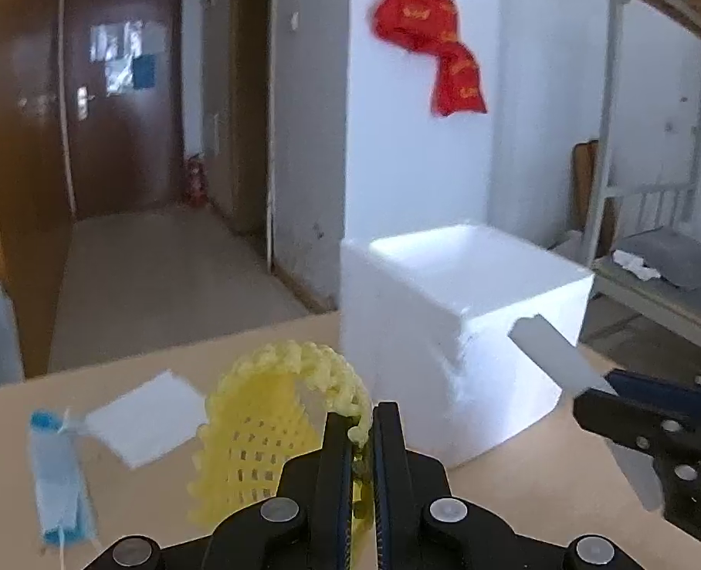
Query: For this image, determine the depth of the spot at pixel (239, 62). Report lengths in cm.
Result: ~266.3 cm
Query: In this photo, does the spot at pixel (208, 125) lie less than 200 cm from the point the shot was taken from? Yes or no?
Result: no
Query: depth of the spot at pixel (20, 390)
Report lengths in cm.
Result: ~46.3 cm
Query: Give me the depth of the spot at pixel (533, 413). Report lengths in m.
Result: ~0.440 m
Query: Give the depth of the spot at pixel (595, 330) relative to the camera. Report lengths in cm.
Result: ~187.2 cm
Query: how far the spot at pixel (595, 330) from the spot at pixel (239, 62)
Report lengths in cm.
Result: ~248.8 cm
